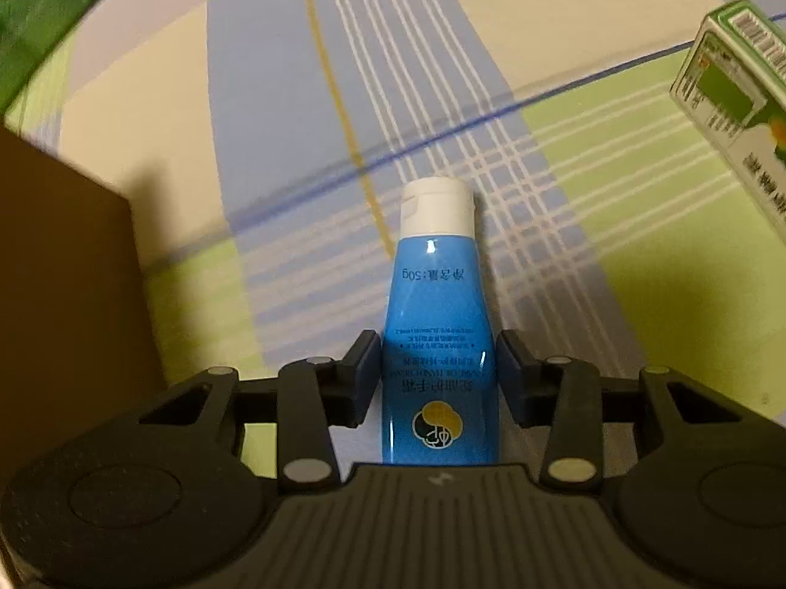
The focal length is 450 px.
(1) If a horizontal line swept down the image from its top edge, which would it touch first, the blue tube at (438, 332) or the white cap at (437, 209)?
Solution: the white cap
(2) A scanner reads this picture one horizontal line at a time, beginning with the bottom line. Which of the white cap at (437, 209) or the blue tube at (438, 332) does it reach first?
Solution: the blue tube
